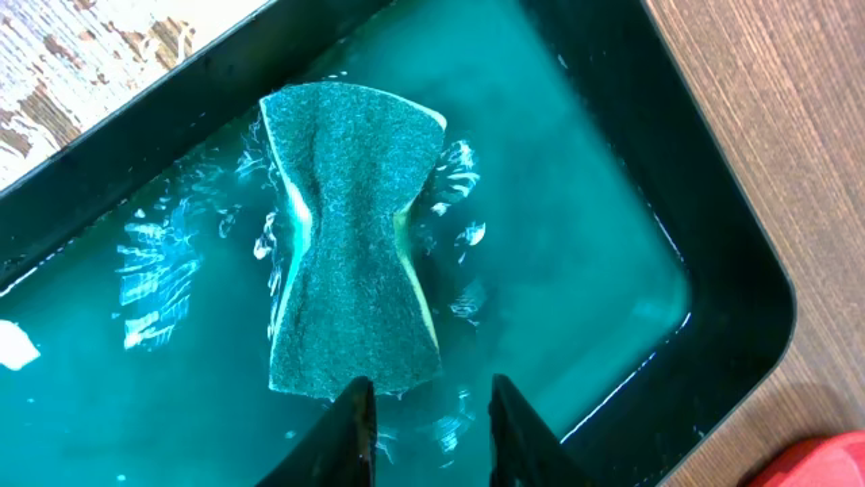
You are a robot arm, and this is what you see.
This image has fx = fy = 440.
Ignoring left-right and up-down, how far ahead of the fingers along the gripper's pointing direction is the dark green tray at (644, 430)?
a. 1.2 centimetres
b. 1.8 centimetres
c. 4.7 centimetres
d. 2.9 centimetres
c

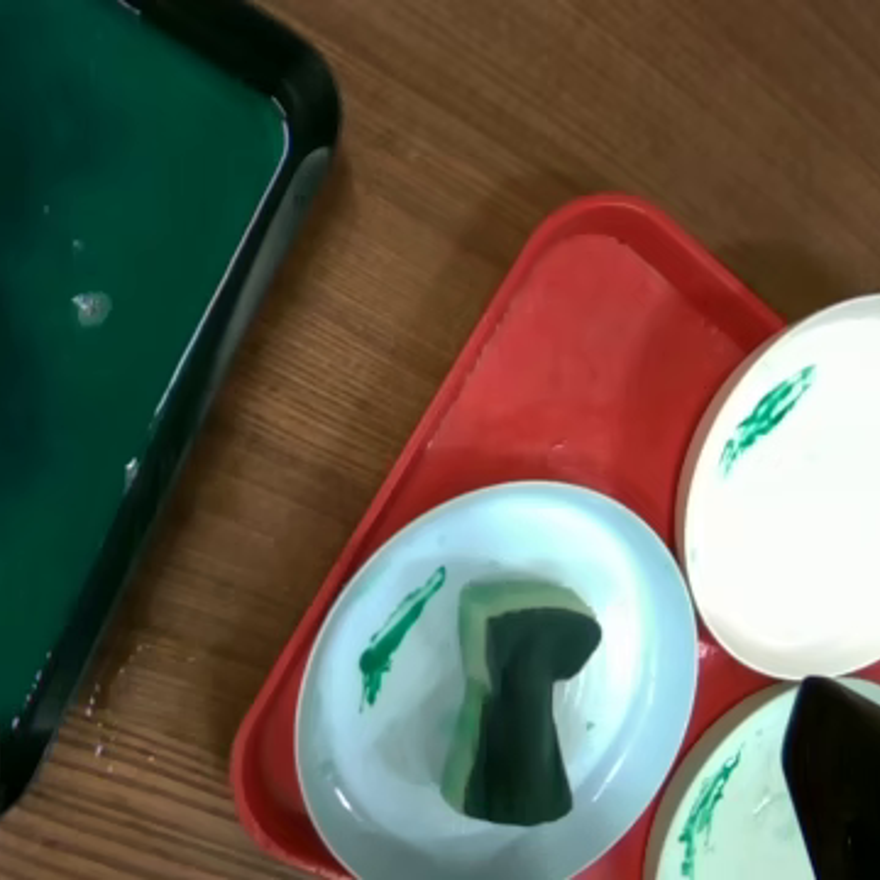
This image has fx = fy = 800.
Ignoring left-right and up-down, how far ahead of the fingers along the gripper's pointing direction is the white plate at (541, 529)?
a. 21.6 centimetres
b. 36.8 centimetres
a

